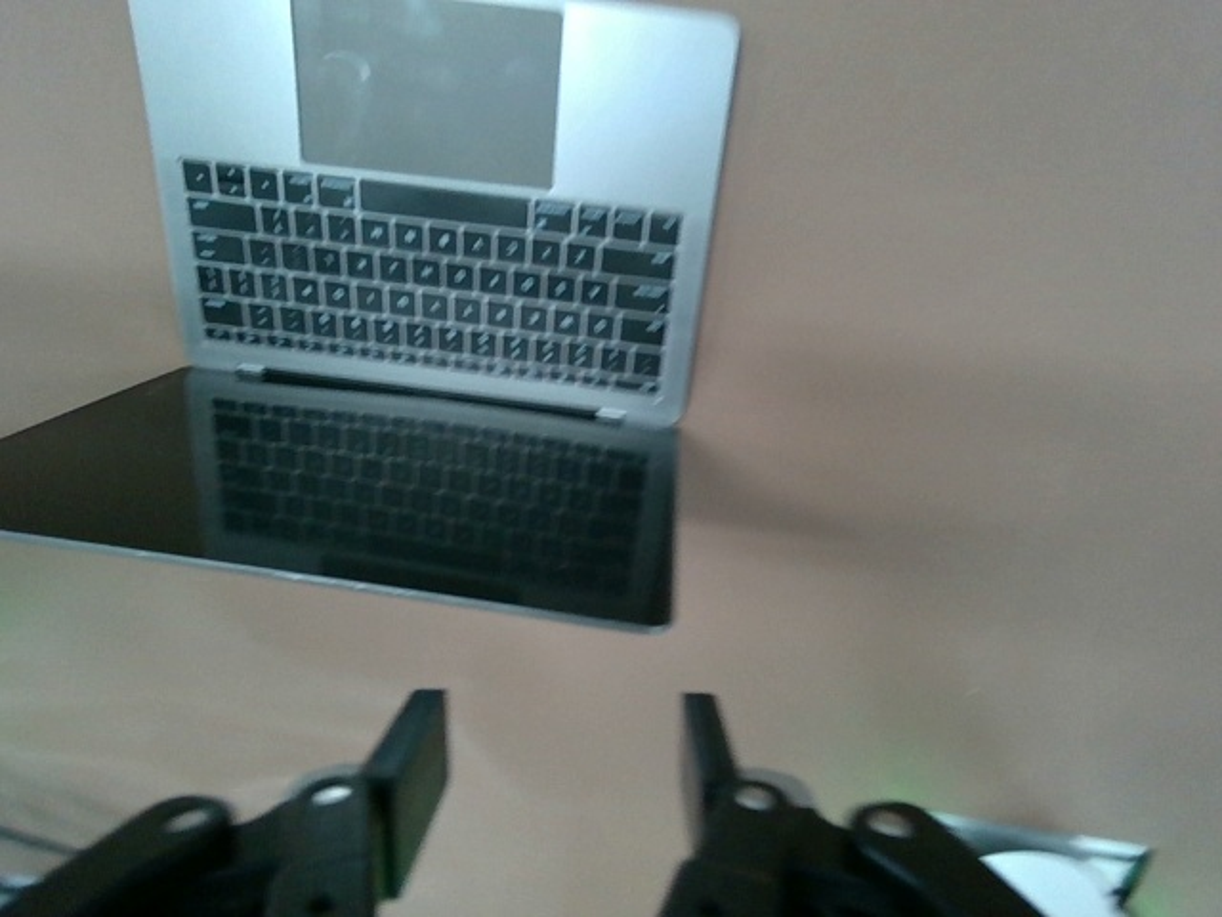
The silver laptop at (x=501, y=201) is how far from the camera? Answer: 39.2 cm
